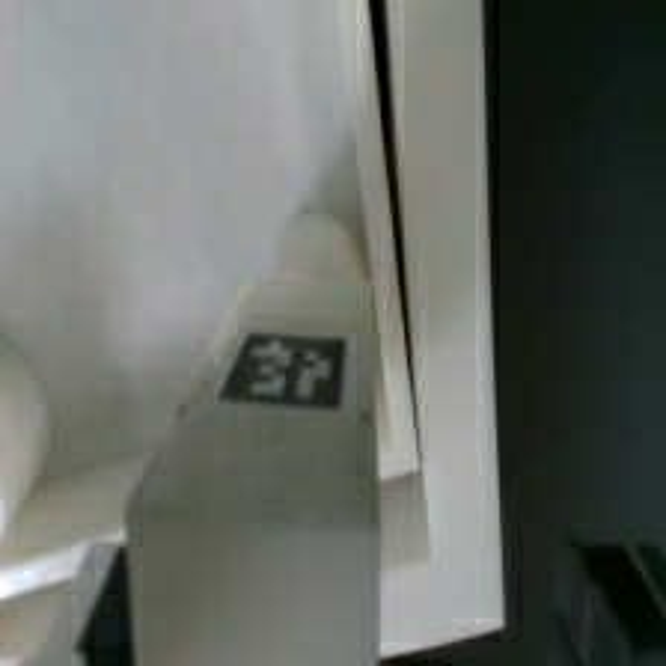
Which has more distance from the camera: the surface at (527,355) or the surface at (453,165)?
The surface at (527,355).
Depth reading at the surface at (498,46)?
13.4 centimeters.
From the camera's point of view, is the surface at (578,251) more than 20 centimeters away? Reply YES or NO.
NO.
